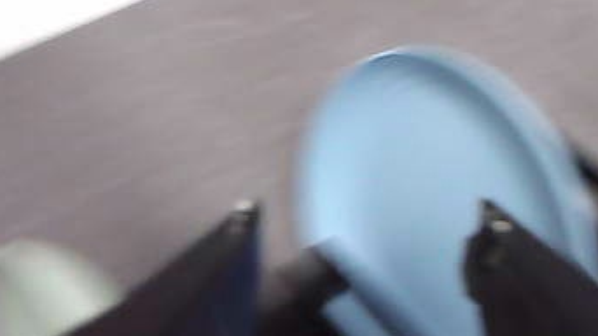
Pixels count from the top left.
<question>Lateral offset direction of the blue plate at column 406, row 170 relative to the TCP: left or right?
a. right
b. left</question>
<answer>a. right</answer>
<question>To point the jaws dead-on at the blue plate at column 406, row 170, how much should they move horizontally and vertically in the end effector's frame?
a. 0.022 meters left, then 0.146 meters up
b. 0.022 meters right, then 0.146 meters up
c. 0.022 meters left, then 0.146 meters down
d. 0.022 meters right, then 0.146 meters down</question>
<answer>d. 0.022 meters right, then 0.146 meters down</answer>
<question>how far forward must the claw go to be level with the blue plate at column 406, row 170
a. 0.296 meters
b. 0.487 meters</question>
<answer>a. 0.296 meters</answer>
